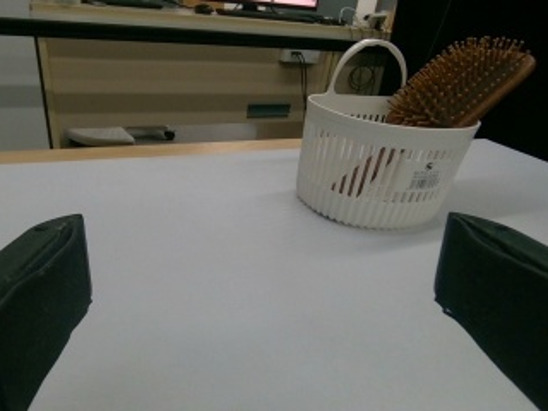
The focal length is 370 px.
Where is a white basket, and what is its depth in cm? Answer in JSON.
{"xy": [379, 166], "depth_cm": 31.5}
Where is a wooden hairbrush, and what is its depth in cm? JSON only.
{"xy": [470, 77], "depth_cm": 34.8}
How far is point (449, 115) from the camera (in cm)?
34.4
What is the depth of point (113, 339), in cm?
21.5
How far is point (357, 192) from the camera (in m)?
0.33
